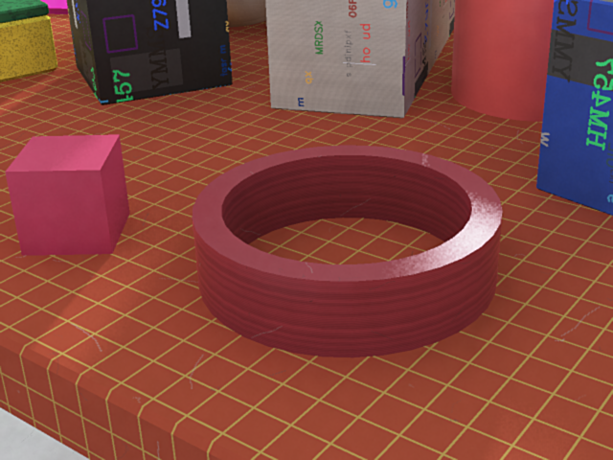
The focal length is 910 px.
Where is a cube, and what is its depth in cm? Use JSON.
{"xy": [69, 195], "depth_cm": 29.3}
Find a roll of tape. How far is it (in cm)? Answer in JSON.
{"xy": [348, 293], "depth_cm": 23.7}
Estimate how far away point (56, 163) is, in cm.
29.4
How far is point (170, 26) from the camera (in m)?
0.432
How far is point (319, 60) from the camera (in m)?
0.406
